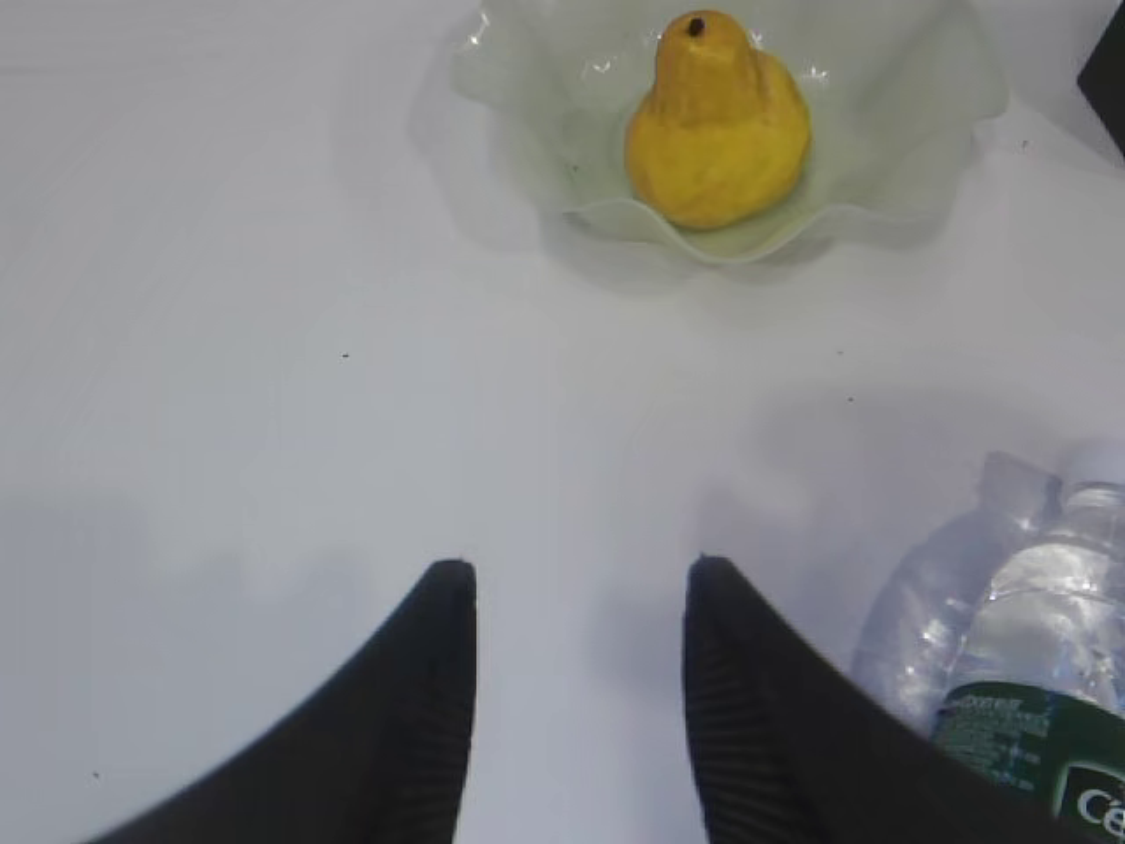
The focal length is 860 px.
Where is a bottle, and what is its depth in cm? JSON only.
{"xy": [1032, 713], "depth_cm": 22.0}
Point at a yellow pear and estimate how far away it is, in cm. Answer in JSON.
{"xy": [716, 139], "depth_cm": 32.8}
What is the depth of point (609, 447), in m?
0.322
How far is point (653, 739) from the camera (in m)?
0.268
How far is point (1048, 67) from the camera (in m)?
0.429
